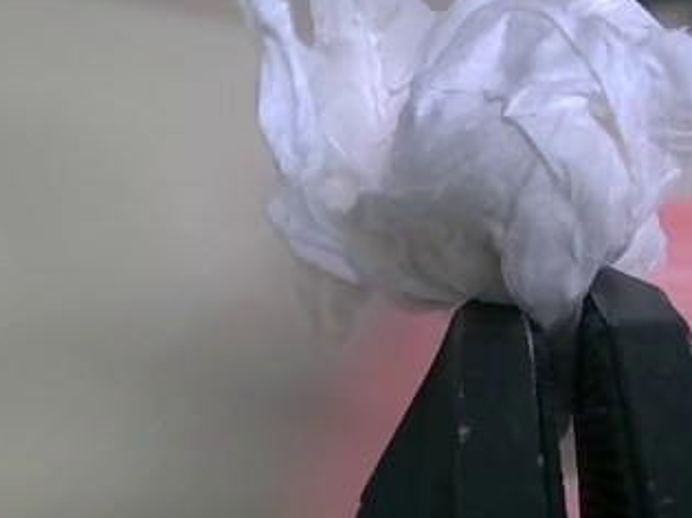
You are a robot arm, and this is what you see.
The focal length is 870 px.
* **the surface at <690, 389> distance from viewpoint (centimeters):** 6.7
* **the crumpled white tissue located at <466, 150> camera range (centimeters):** 8.3
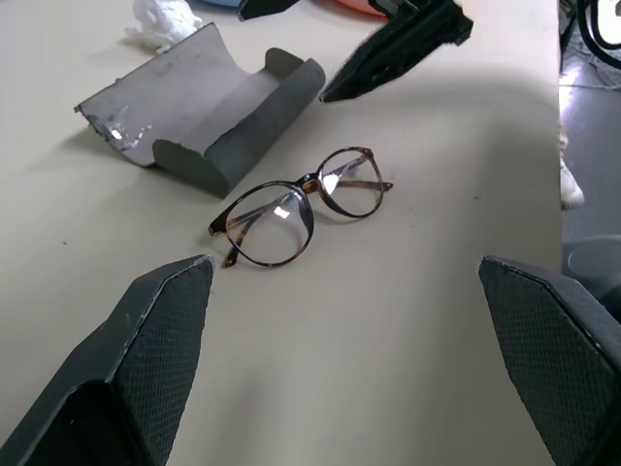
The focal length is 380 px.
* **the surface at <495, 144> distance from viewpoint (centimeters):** 31.8
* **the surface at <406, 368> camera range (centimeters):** 18.4
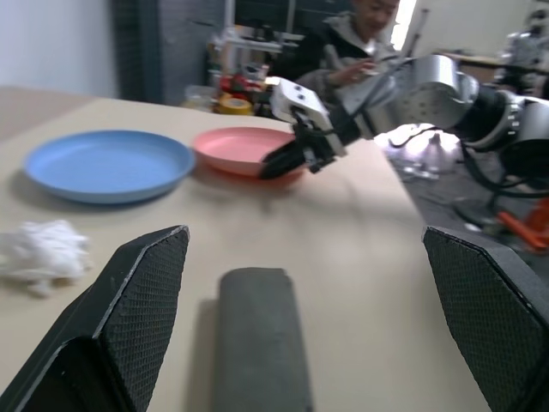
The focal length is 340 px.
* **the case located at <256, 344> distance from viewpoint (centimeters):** 21.2
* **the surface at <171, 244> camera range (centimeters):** 8.9
